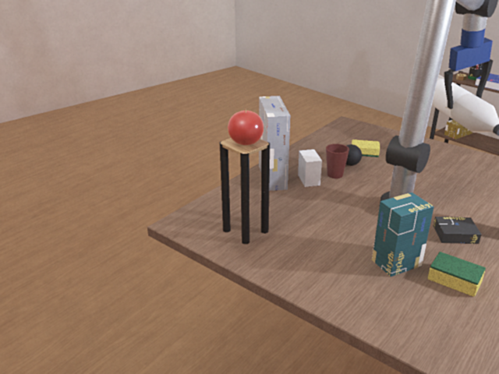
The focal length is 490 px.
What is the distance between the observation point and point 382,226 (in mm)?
1046

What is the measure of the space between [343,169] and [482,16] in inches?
21.01

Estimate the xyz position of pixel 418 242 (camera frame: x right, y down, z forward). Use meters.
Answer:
(0.361, 0.119, 1.046)

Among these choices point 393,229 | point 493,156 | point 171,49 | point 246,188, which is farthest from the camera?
point 171,49

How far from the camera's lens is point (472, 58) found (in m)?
1.331

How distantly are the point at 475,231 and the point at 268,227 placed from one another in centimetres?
49.1

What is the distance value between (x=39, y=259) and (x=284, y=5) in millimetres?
3387

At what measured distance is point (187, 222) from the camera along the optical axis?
1.250m

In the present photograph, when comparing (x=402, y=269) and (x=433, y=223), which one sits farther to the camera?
(x=433, y=223)

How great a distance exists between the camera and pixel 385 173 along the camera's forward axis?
4.848 feet

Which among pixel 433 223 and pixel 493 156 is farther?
pixel 493 156

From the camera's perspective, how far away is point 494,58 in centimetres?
341.6

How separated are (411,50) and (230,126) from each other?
3.253 meters

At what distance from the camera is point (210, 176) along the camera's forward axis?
3244 mm

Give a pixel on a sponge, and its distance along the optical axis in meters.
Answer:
[456,273], 1.009 meters

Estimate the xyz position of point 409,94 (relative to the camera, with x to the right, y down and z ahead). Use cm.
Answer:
(37.5, -21.6, 114.6)

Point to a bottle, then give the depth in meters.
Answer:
(466, 109), 1.379 meters

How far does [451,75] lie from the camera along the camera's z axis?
134.7 centimetres

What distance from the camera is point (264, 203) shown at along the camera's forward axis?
116.3 cm
